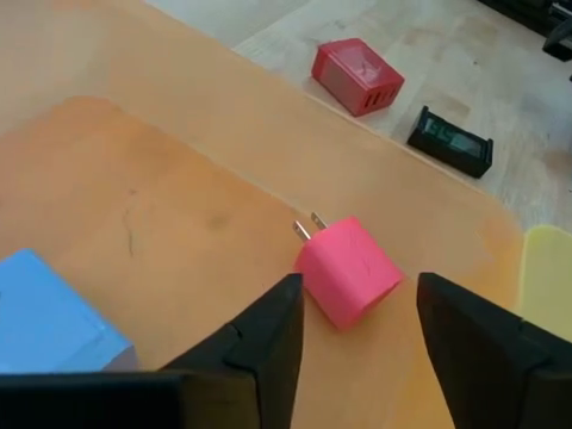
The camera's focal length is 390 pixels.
Operator: What planar nudge makes the fingers point straight at the light blue adapter at (22, 316) (meters)?
Robot: 0.110 m left, then 0.019 m down
Operator: What's the distance from the claw tips to the pink adapter at (346, 271) (meters)?
Robot: 0.060 m
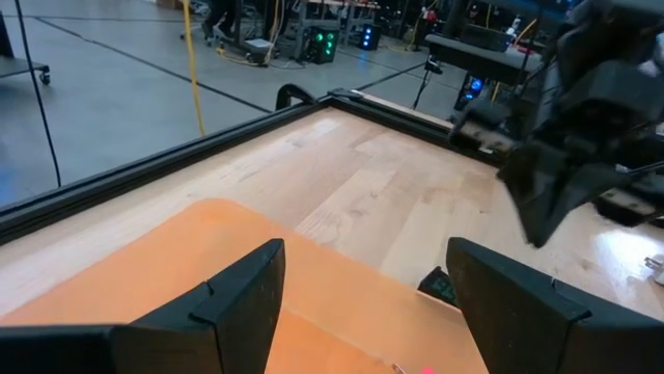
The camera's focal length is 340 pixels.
Operator: What planar nudge makes the fingers point straight at the orange tray at (157, 260) (meters)?
Robot: 0.155 m left, then 0.090 m down
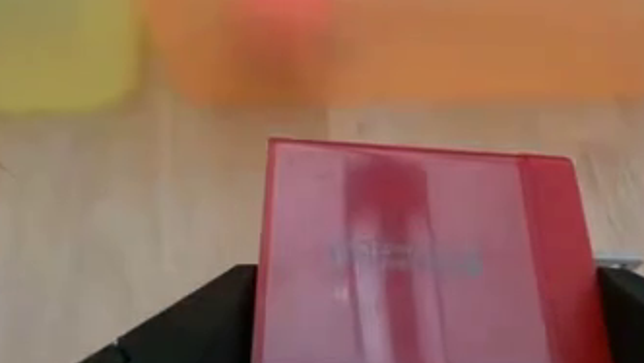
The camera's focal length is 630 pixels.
Operator: What planar nudge makes the fingers point straight at the flat red plastic adapter block at (421, 280) (meters)?
Robot: 0.001 m left, then 0.007 m up
